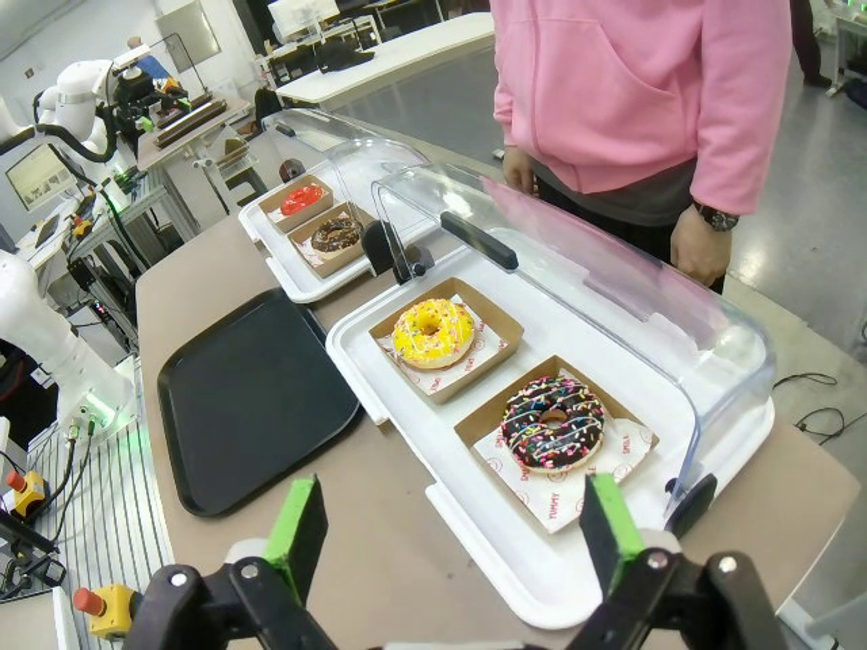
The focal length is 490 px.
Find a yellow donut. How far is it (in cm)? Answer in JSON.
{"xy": [435, 331], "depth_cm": 56.3}
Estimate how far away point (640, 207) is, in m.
0.63
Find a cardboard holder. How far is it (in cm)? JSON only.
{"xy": [510, 331], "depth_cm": 53.7}
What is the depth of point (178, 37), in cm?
384.1
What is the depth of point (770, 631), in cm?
6.1
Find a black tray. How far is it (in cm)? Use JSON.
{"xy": [254, 396], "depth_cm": 61.1}
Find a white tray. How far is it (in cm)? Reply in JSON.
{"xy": [543, 574], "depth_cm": 35.9}
